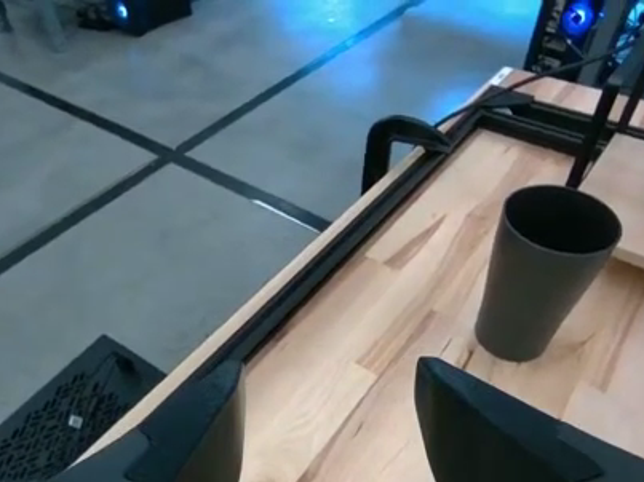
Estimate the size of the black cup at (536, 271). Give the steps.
Actual span: about 14.2 cm
Edge pixels: (494, 355), (576, 192)
Apparent span = sqrt((576 - 494)^2 + (355 - 192)^2) = 182 px
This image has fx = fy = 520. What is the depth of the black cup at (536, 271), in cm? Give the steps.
Depth = focal length * actual span / apparent span = 520 * 14.2 / 182 = 40.6 cm
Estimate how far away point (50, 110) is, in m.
2.570
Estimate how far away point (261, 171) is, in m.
2.122
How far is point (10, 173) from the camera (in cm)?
221.6
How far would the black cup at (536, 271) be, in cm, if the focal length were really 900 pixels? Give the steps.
Depth = focal length * actual span / apparent span = 900 * 14.2 / 182 = 70.2 cm
